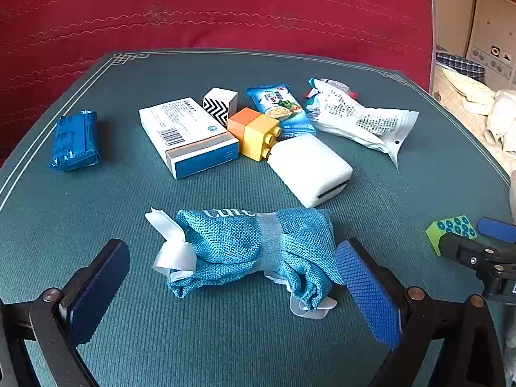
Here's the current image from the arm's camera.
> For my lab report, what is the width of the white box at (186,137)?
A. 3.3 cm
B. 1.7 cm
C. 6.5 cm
C.
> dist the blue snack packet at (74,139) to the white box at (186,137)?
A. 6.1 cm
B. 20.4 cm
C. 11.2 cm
C.
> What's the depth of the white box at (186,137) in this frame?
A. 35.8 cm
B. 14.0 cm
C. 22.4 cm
C.
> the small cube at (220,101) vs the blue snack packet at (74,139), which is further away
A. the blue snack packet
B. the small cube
B.
